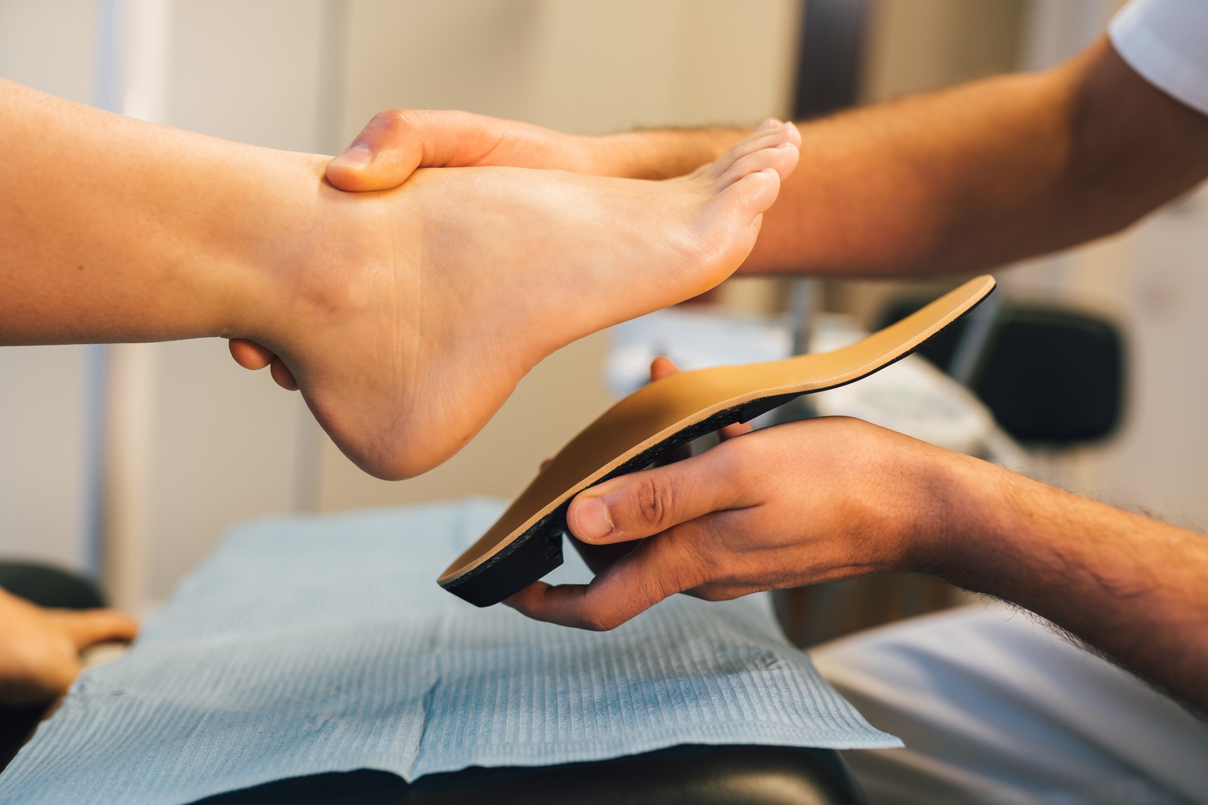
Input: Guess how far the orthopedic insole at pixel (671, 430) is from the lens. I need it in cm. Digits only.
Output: 45.2
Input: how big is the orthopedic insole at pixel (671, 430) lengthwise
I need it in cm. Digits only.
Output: 26.4
